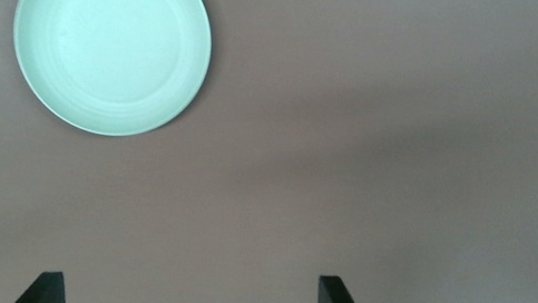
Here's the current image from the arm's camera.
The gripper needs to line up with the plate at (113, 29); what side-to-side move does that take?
left 4.7 inches
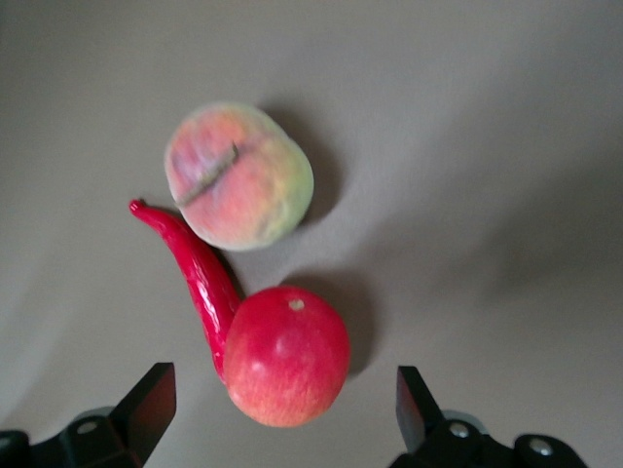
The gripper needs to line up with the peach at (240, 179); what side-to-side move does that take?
left 1.0 inches
